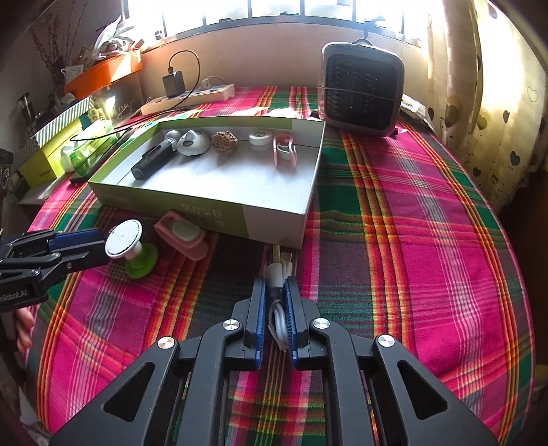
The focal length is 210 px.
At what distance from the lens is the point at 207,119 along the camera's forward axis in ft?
0.78

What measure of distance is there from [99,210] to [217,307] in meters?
0.20

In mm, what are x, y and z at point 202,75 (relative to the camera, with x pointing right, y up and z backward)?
(-209, 460, -477)

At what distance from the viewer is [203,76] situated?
481mm

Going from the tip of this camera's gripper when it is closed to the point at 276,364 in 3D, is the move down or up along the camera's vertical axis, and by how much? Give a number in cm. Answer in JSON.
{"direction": "down", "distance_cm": 3.7}

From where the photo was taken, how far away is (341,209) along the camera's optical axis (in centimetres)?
16.9

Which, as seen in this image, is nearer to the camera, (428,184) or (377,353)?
(377,353)

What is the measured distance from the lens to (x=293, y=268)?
0.14 metres

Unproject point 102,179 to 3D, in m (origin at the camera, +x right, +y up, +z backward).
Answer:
(-0.203, 0.061, -0.187)

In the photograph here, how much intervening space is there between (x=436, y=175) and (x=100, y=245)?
0.35m

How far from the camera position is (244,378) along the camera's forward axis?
94 mm

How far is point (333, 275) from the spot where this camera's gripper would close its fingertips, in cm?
3.9

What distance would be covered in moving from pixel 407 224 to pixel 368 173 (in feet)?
0.24

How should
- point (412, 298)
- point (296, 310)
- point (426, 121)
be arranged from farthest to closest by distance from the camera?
point (426, 121)
point (412, 298)
point (296, 310)

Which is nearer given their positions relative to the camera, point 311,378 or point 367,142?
point 311,378

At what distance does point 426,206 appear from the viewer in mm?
169

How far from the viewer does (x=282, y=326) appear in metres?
0.10

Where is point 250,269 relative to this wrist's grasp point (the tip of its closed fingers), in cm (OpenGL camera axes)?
(-1.6, 1.0, -1.0)

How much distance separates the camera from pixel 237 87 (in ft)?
1.57

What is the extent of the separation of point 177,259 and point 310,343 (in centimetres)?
11.4

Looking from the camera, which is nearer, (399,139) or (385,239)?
(385,239)

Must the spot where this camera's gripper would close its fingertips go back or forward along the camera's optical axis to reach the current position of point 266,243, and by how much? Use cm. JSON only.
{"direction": "forward", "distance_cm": 2.2}

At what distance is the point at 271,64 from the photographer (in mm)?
445

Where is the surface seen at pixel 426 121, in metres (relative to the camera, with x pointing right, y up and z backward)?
(0.310, 0.218, -0.296)

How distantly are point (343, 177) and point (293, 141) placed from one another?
3.02 inches

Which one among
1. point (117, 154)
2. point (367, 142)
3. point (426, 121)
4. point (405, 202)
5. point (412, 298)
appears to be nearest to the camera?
point (412, 298)
